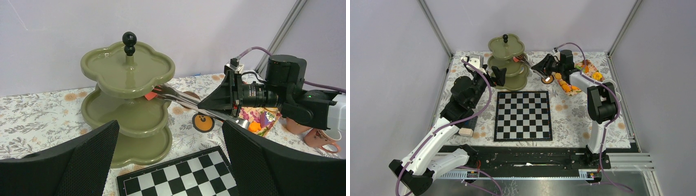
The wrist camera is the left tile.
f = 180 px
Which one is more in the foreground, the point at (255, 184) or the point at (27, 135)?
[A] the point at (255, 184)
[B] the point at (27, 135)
A

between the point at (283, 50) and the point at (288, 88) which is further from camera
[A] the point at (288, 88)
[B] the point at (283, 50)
B

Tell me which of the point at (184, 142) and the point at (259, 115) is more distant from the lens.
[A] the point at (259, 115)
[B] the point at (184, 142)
A

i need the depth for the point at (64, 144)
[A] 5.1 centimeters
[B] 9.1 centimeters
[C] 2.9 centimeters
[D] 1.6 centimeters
B

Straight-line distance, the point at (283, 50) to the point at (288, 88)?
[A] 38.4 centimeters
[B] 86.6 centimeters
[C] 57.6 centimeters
C

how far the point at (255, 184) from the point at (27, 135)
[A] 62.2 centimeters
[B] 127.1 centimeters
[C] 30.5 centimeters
A

